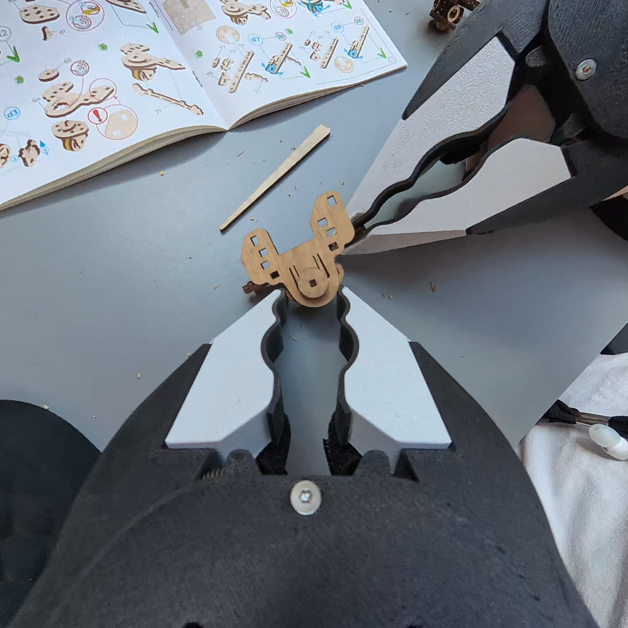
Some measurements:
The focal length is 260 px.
The camera is separated from point (69, 287) by 139 mm.
Point (500, 394) sits 167 mm from the camera.
Weighing point (608, 361) against point (297, 436) for camera distance, the nearer is point (297, 436).
The distance from the camera to point (409, 286) is 172 mm.
